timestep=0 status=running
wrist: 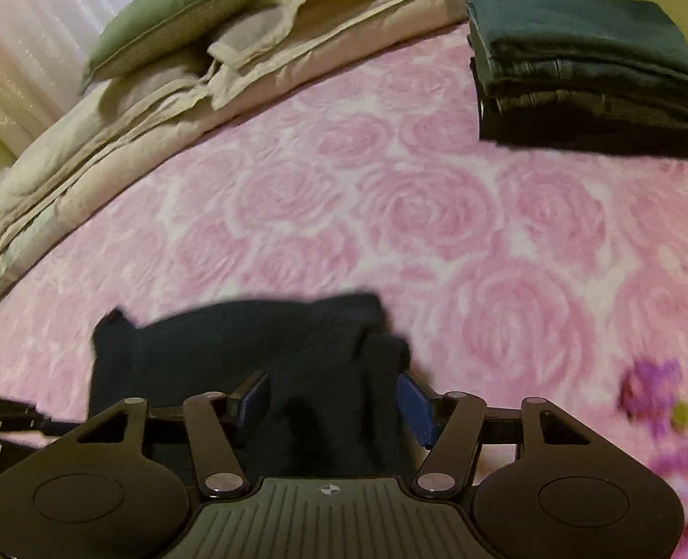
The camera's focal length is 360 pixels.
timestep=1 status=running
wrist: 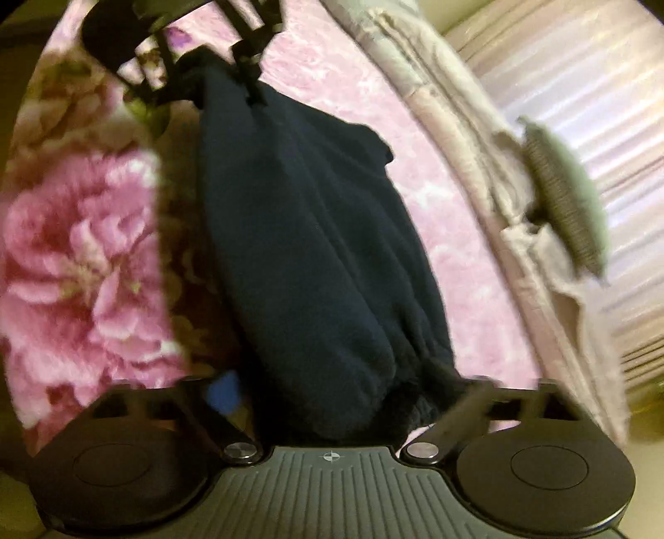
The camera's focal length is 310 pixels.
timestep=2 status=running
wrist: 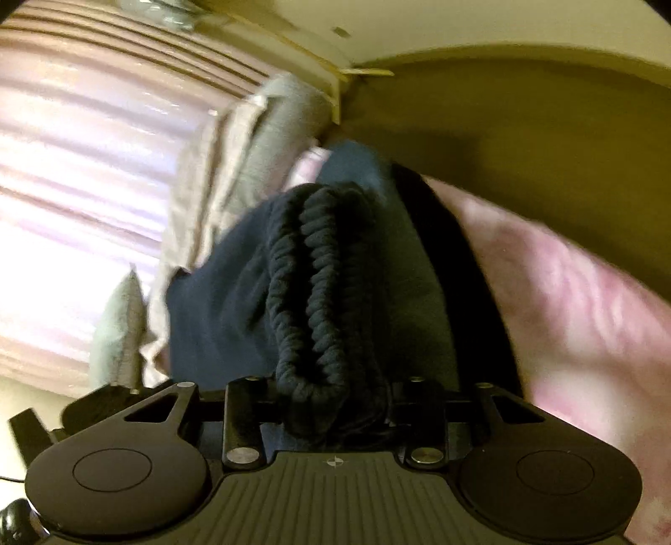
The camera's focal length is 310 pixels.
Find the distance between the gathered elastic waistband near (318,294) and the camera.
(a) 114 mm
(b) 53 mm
a
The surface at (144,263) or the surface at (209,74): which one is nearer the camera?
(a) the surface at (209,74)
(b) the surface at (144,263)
a
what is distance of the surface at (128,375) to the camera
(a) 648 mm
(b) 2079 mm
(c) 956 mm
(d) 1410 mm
a
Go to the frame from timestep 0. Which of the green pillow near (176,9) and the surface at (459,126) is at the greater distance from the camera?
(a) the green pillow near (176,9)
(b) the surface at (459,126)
a
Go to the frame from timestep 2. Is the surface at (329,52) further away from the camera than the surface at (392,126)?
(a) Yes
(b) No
a
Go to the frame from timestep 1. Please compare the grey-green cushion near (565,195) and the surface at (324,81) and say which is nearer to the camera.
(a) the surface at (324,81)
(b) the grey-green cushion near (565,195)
a
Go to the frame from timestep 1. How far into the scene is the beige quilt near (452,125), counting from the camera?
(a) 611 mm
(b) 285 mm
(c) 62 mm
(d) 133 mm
a
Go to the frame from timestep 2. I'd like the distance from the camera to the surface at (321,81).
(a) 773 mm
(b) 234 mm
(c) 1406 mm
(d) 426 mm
c
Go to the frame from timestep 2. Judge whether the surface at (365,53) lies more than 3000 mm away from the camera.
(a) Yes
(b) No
b
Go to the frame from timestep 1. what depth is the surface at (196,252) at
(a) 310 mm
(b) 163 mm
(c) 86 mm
b
